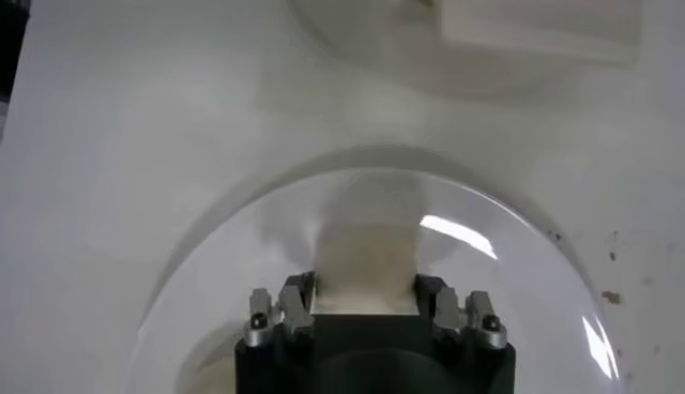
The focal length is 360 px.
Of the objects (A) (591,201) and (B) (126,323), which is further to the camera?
(A) (591,201)

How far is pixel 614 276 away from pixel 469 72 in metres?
0.186

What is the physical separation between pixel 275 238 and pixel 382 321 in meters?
0.101

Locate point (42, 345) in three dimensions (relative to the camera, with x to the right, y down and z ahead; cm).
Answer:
(-19.8, 9.4, 23.0)

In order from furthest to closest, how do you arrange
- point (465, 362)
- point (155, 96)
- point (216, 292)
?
point (155, 96) → point (216, 292) → point (465, 362)

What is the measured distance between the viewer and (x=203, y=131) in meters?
0.254

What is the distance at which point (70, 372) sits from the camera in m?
0.229

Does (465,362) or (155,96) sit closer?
(465,362)

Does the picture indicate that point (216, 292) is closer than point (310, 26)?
Yes

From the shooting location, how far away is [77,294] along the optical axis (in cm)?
23.5

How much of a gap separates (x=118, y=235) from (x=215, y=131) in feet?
0.319

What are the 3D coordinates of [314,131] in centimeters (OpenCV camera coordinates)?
(-2.4, -5.1, 25.9)

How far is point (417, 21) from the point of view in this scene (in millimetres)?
274

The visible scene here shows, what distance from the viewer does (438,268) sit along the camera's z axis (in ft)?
0.806

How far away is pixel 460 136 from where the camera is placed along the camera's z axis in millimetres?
265

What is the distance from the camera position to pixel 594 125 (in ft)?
0.890

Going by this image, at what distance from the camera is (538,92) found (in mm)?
272

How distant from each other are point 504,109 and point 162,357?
0.962ft

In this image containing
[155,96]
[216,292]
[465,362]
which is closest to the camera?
[465,362]

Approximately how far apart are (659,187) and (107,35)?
42.9cm

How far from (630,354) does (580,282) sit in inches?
2.80

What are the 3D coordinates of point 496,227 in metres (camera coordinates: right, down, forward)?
(0.103, 0.018, 0.244)

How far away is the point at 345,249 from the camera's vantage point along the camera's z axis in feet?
0.789
